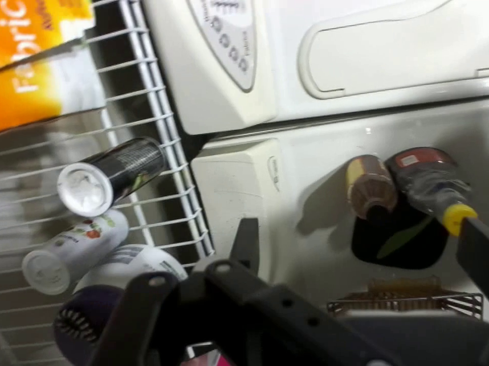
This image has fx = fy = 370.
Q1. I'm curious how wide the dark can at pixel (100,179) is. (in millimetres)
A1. 39 millimetres.

